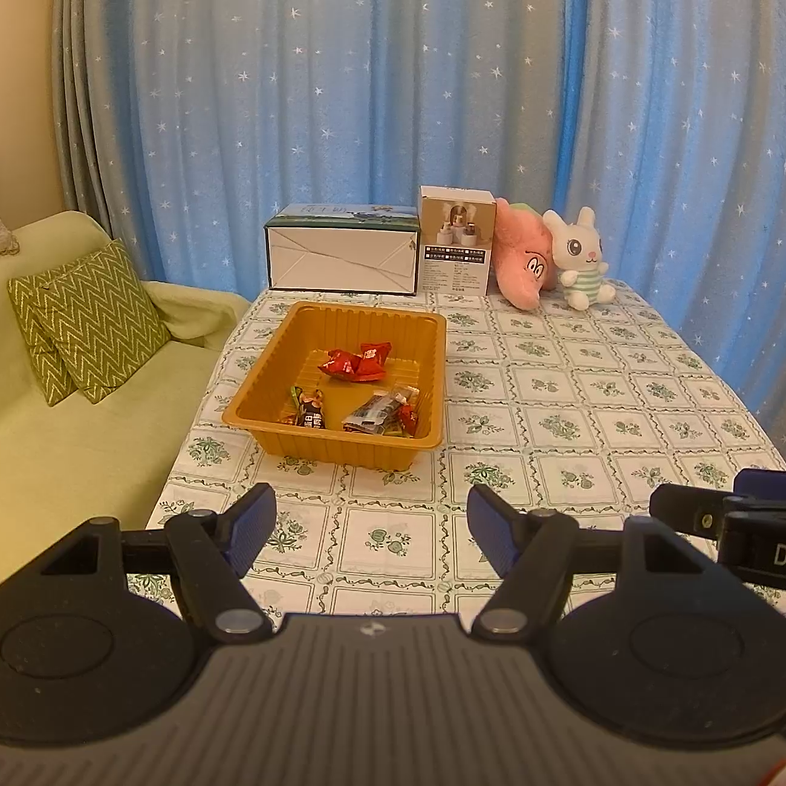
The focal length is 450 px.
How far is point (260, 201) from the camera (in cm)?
116.1
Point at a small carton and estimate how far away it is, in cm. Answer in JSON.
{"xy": [456, 242], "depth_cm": 77.2}
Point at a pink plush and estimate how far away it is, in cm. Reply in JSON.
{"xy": [523, 257], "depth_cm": 78.2}
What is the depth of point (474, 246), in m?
0.774
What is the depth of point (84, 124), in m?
1.086
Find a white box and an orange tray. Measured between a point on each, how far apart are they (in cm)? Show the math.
White box: at (343, 257), depth ~ 78.1 cm
Orange tray: at (276, 375), depth ~ 53.2 cm
Difference in the image plane ~ 22.2 cm
Depth difference = 78.1 - 53.2 = 24.9 cm
Total distance = sqrt(difference in the image plane**2 + depth difference**2) = sqrt(22.2**2 + 24.9**2) = 33.4 cm
